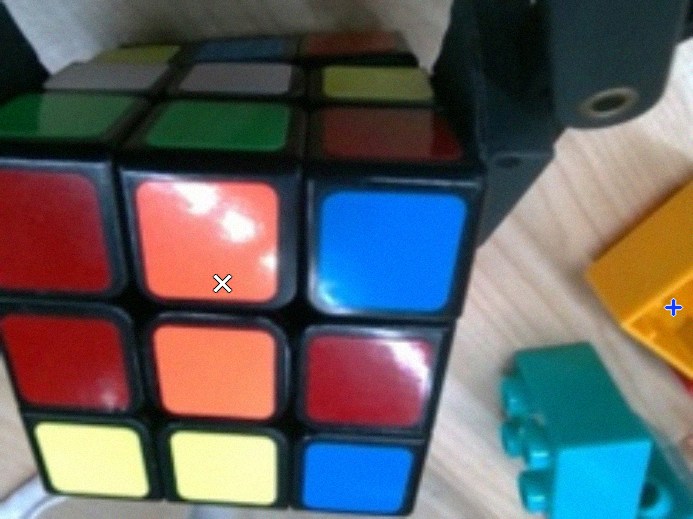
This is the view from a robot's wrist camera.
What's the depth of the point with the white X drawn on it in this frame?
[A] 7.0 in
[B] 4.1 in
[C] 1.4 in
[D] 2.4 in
D
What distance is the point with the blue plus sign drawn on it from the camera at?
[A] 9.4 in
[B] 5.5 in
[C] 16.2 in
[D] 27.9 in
B
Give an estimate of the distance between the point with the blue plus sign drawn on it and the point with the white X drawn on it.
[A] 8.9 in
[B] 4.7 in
B
